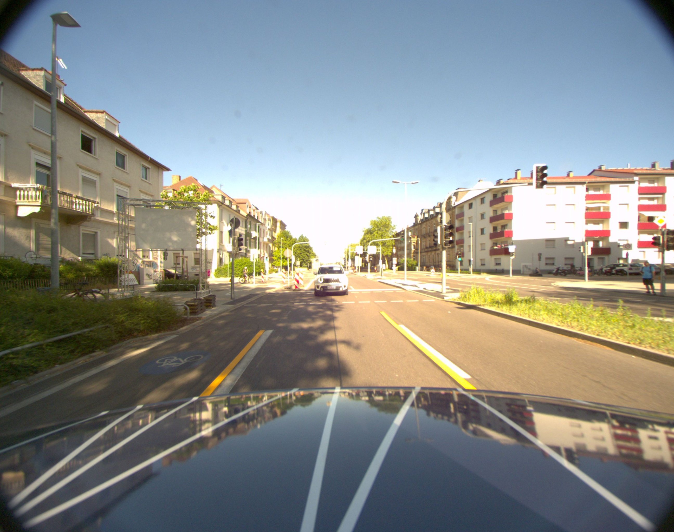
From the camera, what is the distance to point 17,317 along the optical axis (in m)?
4.52

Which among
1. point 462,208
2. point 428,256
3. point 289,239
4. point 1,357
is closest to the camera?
point 1,357

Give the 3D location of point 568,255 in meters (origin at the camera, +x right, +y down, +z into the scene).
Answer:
(35.43, -1.94, 36.52)

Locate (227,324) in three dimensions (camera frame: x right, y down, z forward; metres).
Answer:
(-3.41, 1.72, 7.27)

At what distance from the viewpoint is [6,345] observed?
3.89 m

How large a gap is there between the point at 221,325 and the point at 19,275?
1198 cm

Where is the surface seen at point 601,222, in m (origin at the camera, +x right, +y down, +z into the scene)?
(41.32, -7.21, 37.19)

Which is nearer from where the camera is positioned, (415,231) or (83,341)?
(83,341)

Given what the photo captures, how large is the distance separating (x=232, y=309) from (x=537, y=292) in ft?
56.3

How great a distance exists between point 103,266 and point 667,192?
69.8 metres

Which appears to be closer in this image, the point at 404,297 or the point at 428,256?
the point at 404,297

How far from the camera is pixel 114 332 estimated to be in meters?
5.23

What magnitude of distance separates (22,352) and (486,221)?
49433 mm

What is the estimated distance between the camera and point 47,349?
4019mm

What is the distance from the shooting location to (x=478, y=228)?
43.4 meters

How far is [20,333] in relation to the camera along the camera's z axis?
446 centimetres

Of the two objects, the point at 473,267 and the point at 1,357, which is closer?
the point at 1,357

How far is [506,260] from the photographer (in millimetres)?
37099

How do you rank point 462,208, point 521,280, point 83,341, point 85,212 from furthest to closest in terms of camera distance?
point 462,208
point 521,280
point 85,212
point 83,341

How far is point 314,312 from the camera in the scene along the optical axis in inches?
346

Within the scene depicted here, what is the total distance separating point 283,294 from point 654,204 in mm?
58401

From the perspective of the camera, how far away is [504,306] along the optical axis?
24.3ft

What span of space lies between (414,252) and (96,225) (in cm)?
6757
